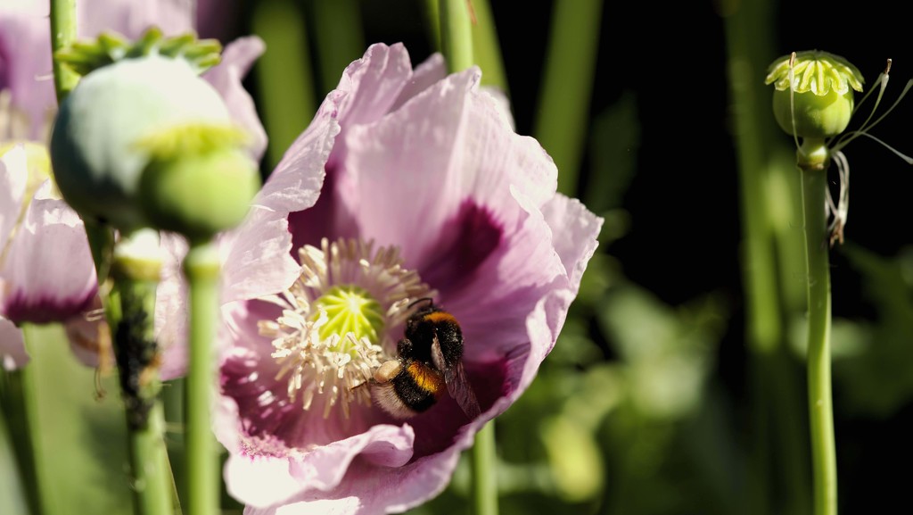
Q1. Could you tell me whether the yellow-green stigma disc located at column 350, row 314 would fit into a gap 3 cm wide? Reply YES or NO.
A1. YES

